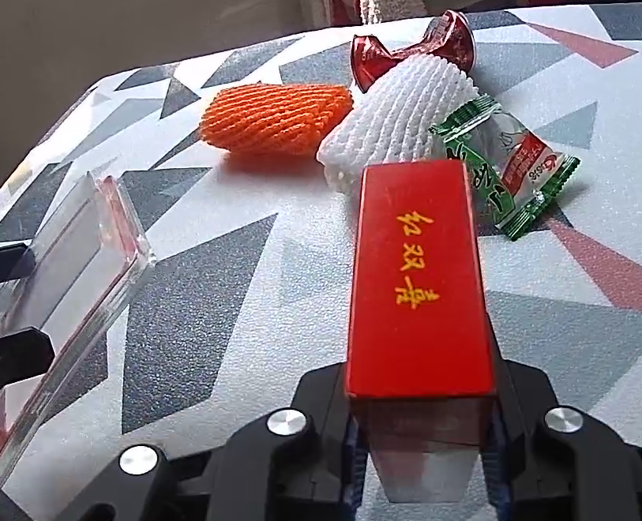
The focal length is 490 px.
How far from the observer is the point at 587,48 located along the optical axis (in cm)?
35.6

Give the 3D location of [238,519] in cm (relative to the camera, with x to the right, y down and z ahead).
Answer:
(-1.3, 3.7, 6.2)

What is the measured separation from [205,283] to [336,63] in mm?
290

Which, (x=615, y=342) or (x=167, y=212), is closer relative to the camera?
(x=615, y=342)

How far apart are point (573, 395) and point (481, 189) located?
0.12 meters

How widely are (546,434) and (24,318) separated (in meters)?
0.23

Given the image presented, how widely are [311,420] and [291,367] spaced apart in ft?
0.51

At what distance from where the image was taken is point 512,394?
3.10 inches

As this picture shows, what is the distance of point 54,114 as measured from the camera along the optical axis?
1223mm

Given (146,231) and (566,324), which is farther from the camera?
(146,231)

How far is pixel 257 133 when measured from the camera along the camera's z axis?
349 mm

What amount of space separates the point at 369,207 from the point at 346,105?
0.27m

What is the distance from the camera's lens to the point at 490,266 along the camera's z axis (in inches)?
9.32

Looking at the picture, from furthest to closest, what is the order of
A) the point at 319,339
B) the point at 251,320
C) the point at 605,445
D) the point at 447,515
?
the point at 251,320 > the point at 319,339 > the point at 447,515 > the point at 605,445

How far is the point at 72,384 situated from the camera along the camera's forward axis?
0.28m

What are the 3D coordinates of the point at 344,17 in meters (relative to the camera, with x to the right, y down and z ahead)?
(0.036, -0.539, 0.993)

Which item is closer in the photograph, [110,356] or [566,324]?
[566,324]

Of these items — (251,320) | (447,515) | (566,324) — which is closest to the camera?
(447,515)

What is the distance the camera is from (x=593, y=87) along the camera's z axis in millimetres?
313

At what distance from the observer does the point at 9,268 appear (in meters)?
0.23

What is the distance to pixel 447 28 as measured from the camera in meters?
0.34

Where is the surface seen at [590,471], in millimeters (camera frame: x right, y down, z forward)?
(38, 33, 59)

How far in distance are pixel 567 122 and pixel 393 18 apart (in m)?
0.57
